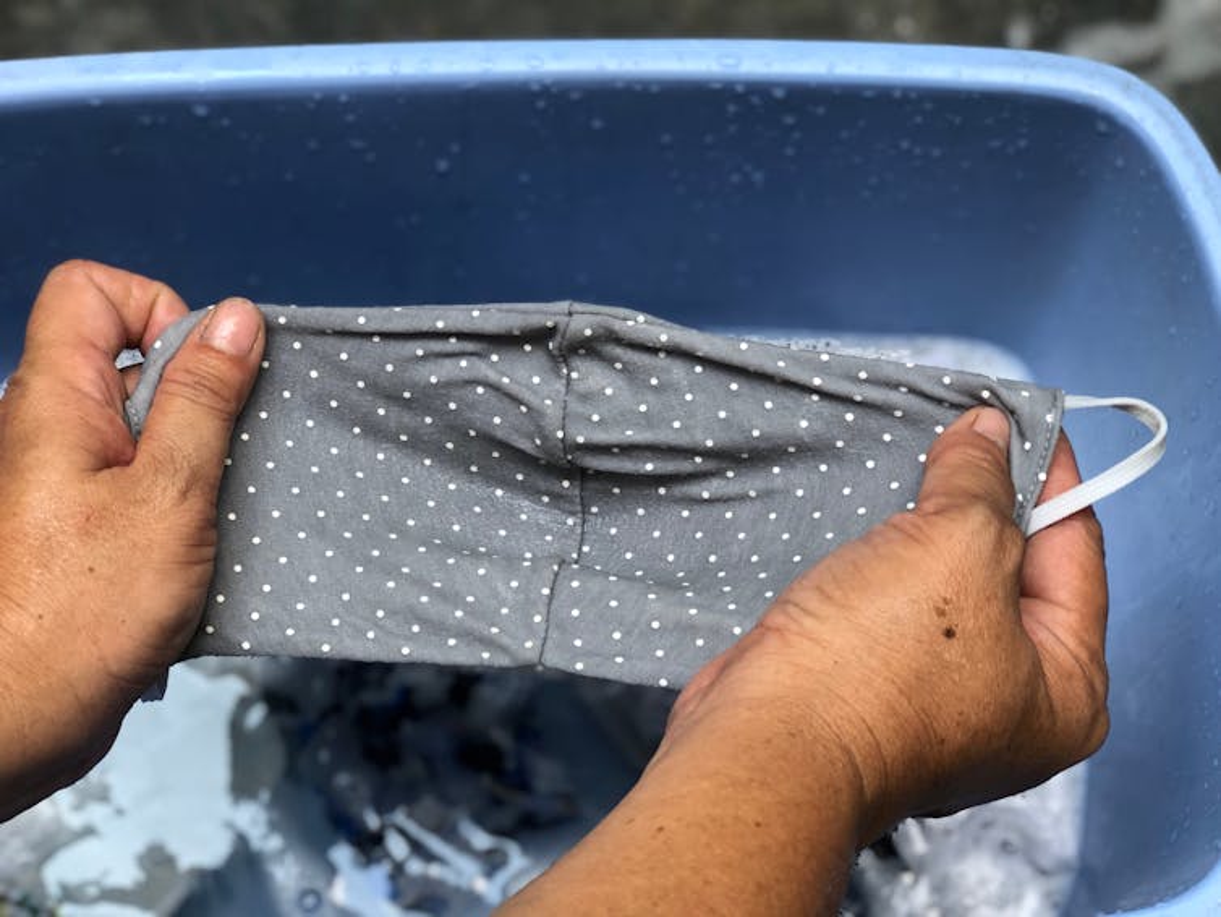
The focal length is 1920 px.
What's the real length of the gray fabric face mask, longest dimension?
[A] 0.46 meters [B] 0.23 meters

[B]

